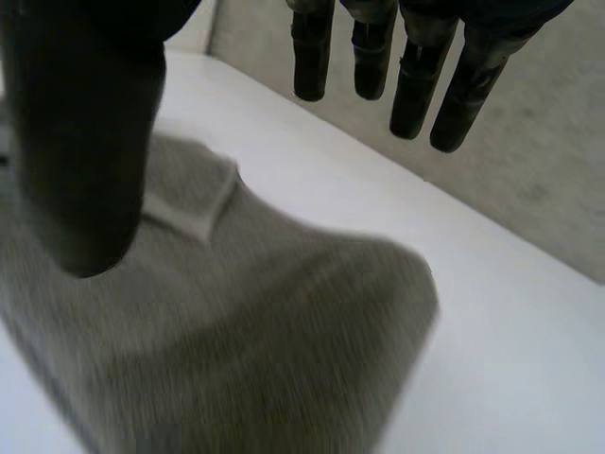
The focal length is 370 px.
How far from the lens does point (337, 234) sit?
376mm

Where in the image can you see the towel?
(236, 331)

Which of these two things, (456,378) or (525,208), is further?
(525,208)

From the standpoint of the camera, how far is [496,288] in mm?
419

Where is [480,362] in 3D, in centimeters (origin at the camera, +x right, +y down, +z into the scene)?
(15.5, 11.8, 31.5)

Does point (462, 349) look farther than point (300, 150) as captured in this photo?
No

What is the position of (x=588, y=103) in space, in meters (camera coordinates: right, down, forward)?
(0.402, -0.167, 0.513)

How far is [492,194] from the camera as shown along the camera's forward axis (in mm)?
612

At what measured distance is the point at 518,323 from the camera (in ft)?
1.241

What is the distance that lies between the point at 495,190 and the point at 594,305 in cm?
21.4

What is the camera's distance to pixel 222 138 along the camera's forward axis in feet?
1.581

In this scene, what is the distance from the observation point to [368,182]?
543 mm

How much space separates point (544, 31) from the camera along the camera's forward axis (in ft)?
1.719

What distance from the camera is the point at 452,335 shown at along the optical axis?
32.7 cm

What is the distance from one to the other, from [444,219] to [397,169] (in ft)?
0.529

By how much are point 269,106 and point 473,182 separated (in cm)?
38.7

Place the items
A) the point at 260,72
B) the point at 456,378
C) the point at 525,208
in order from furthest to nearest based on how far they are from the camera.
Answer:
the point at 260,72 > the point at 525,208 > the point at 456,378

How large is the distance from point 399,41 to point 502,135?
23.9cm
